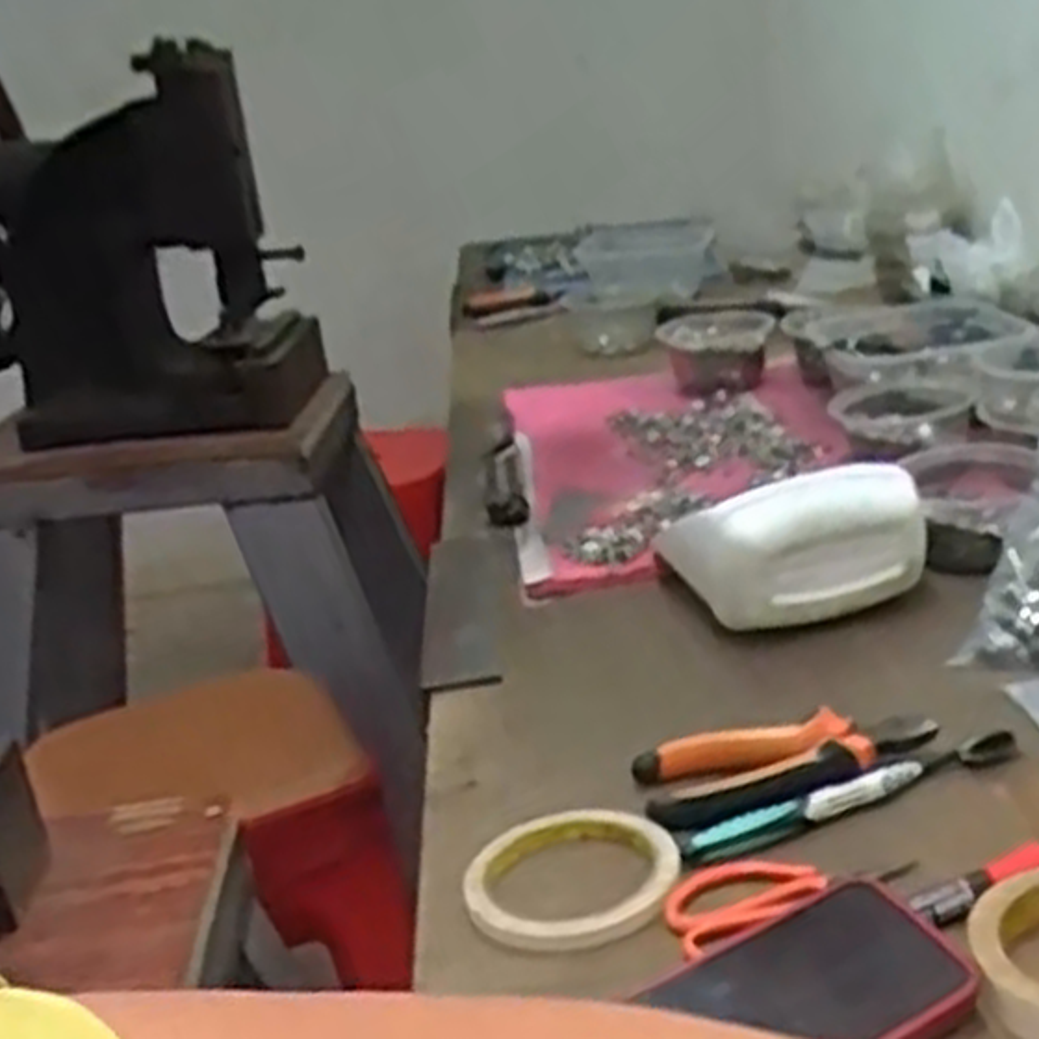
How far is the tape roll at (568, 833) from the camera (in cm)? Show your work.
Edge pixels: (463, 900), (681, 856)
True span across the view ~ 10.4 cm
Apparent span = sqrt((681 - 463)**2 + (900 - 856)**2) = 222 px
Focal length ~ 1440 px
Distance from the camera = focal length * true span / apparent span = 1440 * 10.4 / 222 = 67.5 cm
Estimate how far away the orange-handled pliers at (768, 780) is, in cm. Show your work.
Edge pixels: (645, 814), (929, 718)
True span across the view ~ 15.3 cm
Apparent span = sqrt((929 - 645)**2 + (814 - 718)**2) = 300 px
Distance from the camera = focal length * true span / apparent span = 1440 * 15.3 / 300 = 73.4 cm
